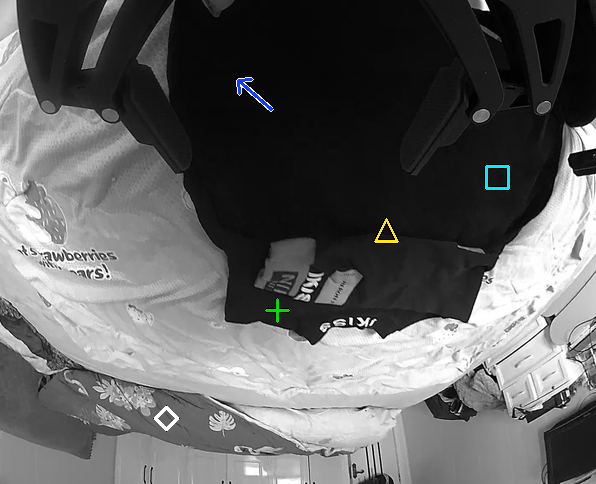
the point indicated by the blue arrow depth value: 5.9 inches
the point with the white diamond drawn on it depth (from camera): 28.9 inches
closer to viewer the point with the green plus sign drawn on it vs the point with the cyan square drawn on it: the point with the cyan square drawn on it
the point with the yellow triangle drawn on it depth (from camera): 10.3 inches
